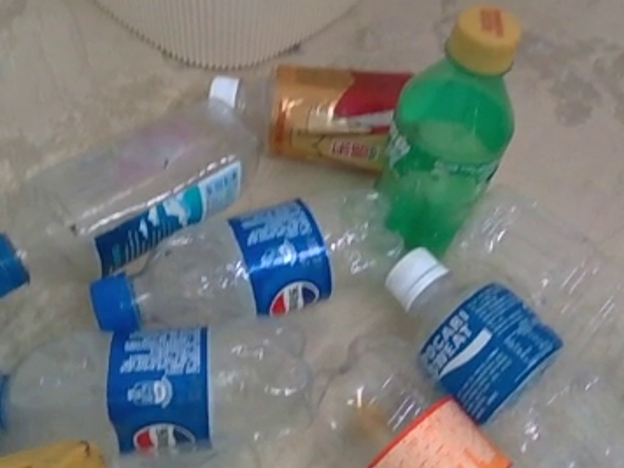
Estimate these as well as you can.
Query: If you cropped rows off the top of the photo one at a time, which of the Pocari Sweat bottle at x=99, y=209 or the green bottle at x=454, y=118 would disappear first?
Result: the green bottle
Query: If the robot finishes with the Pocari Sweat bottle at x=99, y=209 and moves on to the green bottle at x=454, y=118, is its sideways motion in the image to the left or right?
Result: right
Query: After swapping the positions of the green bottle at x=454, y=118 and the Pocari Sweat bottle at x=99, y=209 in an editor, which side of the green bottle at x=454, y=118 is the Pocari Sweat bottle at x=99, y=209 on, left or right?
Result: right
